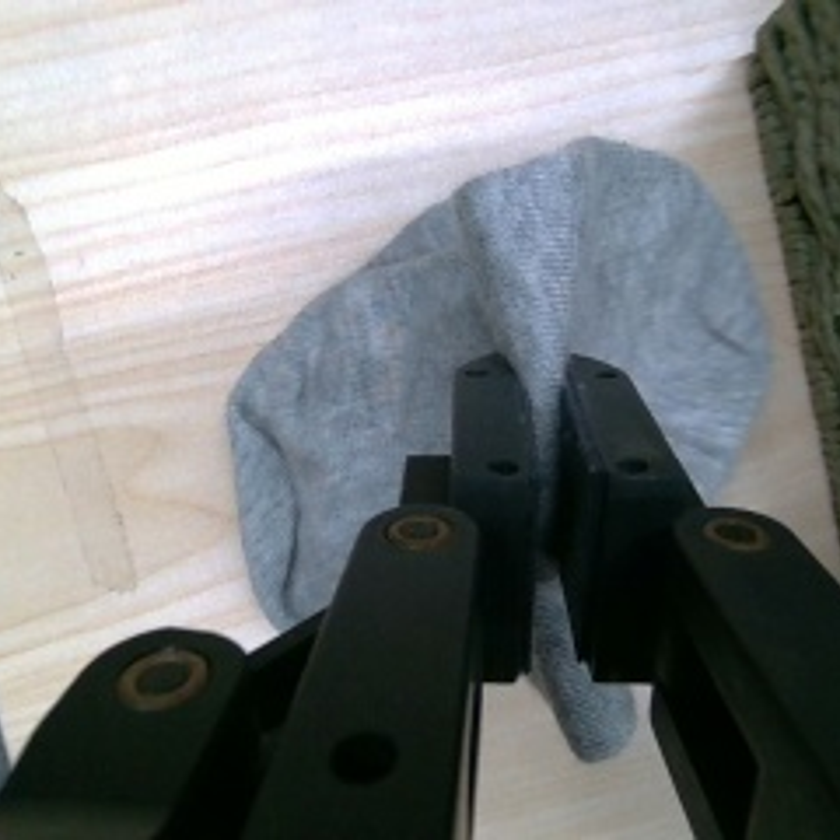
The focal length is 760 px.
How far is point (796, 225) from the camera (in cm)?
16.2
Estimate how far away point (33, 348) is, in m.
0.16
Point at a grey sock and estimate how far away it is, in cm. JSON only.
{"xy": [617, 299], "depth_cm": 15.5}
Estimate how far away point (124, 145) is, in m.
0.16
